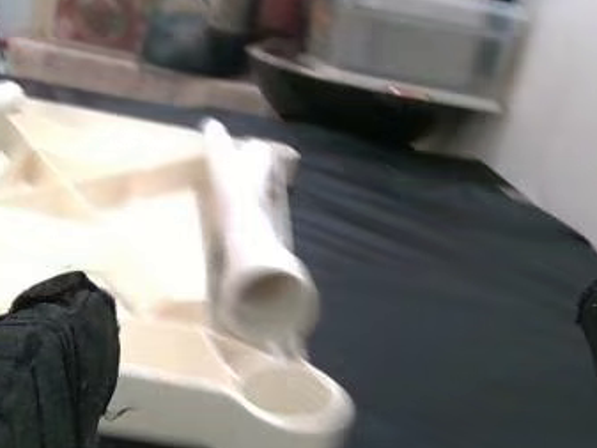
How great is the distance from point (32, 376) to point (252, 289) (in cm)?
31.0

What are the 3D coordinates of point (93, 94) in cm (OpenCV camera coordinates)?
(-29.2, -18.4, 102.1)

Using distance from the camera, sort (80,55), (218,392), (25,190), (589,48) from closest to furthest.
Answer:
(218,392) < (25,190) < (589,48) < (80,55)

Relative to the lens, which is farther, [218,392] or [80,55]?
[80,55]

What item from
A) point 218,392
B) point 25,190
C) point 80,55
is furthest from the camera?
point 80,55

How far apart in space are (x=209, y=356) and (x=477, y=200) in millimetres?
604

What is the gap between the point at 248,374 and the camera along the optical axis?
0.348m

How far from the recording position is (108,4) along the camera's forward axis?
137.1 cm

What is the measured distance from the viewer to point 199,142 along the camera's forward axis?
77.0 cm

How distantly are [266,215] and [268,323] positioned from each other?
12.7 cm

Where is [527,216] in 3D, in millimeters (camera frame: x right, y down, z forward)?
(276, -8, 873)

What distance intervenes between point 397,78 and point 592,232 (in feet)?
1.210

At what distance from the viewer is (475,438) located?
1.318ft

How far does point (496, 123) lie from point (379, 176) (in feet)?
0.987

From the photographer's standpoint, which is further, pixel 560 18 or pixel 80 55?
pixel 80 55

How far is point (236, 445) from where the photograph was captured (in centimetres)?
31.3

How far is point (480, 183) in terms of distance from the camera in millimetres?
987

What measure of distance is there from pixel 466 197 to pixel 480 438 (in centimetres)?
52.8

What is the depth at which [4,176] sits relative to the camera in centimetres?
61.4

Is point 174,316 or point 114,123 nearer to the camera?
point 174,316

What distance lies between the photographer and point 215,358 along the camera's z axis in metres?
0.355

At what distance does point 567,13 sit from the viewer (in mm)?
945

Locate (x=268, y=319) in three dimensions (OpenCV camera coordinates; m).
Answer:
(-0.016, 0.050, 0.379)
